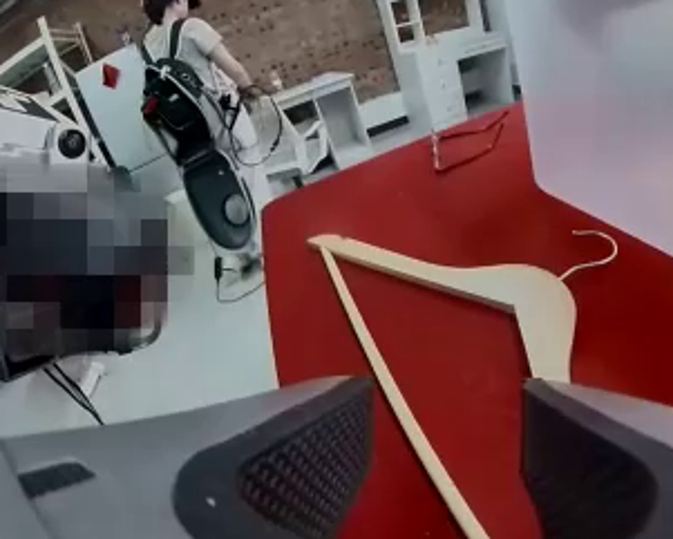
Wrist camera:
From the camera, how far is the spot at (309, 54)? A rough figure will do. 2.75m
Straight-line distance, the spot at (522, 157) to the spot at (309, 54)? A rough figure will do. 2.98m
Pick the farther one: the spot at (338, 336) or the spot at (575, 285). the spot at (338, 336)
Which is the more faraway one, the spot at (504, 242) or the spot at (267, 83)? the spot at (267, 83)
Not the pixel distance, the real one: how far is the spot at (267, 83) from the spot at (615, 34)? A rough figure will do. 3.17m
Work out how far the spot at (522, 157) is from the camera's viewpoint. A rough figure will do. 0.38m
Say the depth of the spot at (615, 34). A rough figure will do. 0.14m
